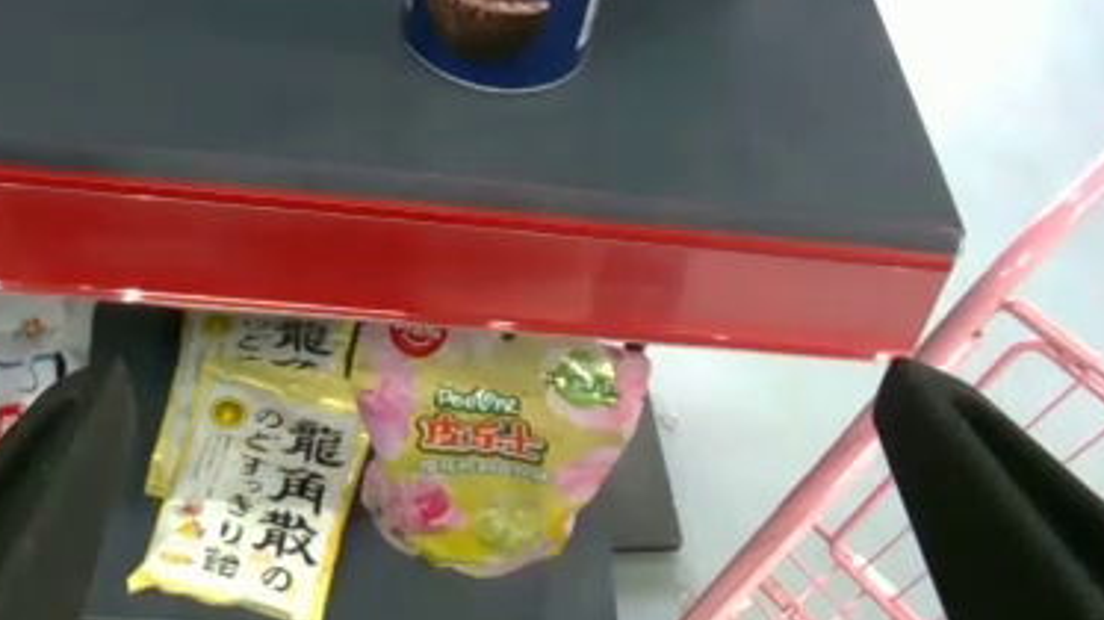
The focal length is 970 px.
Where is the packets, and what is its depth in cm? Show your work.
Position in the image: (267, 470)
Edge pixels: (224, 604), (282, 378)
Size in pixels = sqrt((282 - 224)^2 + (604 - 378)^2) = 233 px
Physical size: about 17.1 cm
Depth = focal length * physical size / size in pixels = 970 * 17.1 / 233 = 71.2 cm
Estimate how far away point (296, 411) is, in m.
0.70
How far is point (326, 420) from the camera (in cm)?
70.5
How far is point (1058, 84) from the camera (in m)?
2.02
